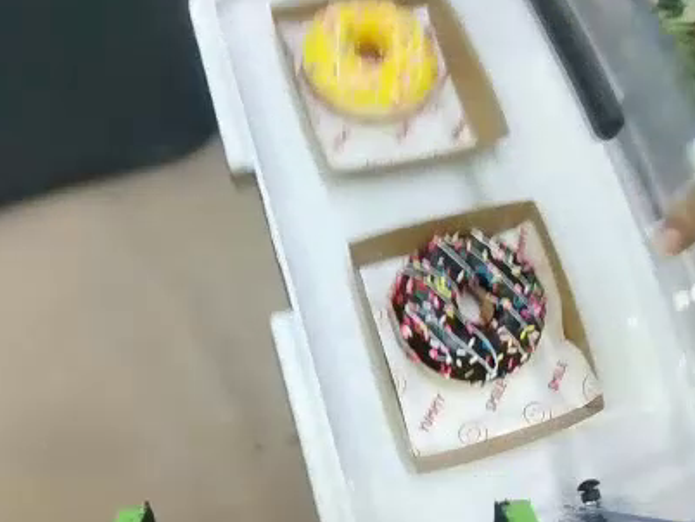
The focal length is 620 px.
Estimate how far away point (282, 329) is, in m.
0.358
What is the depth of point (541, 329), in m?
0.356
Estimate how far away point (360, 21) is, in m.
0.397
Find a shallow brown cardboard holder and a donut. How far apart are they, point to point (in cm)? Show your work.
Shallow brown cardboard holder: at (493, 220), depth ~ 37.8 cm
Donut: at (481, 350), depth ~ 34.4 cm
Offset across the image ~ 8.3 cm
Depth offset = 37.8 - 34.4 = 3.4 cm
Total distance = sqrt(offset across the image**2 + depth offset**2) = sqrt(8.3**2 + 3.4**2) = 9.0 cm
